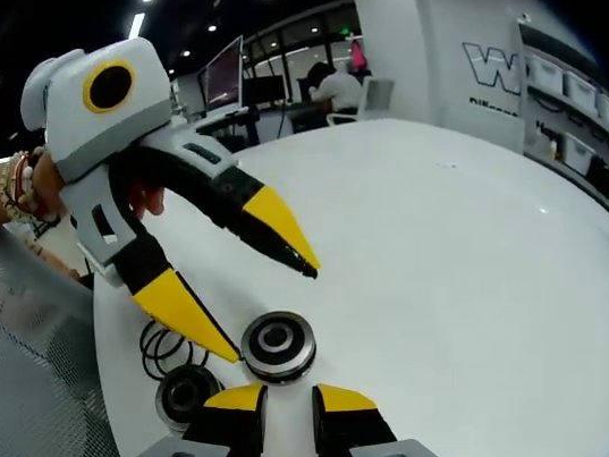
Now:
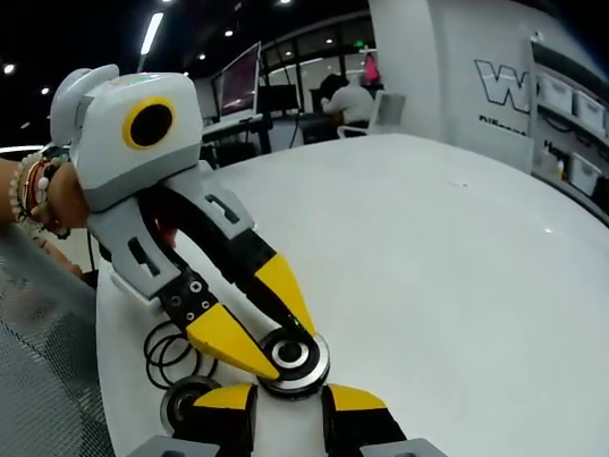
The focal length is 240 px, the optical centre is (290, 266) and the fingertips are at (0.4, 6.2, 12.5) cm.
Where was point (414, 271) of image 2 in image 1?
[403, 254]
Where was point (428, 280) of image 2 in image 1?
[416, 263]
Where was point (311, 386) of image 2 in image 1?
[295, 370]
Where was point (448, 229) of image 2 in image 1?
[437, 211]
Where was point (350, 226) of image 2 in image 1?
[338, 211]
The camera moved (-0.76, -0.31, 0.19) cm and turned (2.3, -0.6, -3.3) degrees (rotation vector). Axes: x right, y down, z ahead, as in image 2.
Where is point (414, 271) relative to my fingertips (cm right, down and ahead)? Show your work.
Same point in image 1: (403, 254)
Lens distortion: too large to triangulate
Depth ~ 19.1 cm
Right of the camera ~ 10.9 cm
Down from the camera ~ 0.5 cm
Offset = (right, down, depth) - fingertips = (10.9, 0.5, 19.1) - (0.4, 6.2, 12.5) = (10.5, -5.7, 6.6) cm
Between the fingers? no
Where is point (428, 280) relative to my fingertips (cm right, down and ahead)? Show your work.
Same point in image 1: (416, 263)
Lens distortion: too large to triangulate
Depth ~ 18.1 cm
Right of the camera ~ 11.8 cm
Down from the camera ~ 1.2 cm
Offset = (right, down, depth) - fingertips = (11.8, 1.2, 18.1) - (0.4, 6.2, 12.5) = (11.4, -5.0, 5.6) cm
Between the fingers? no
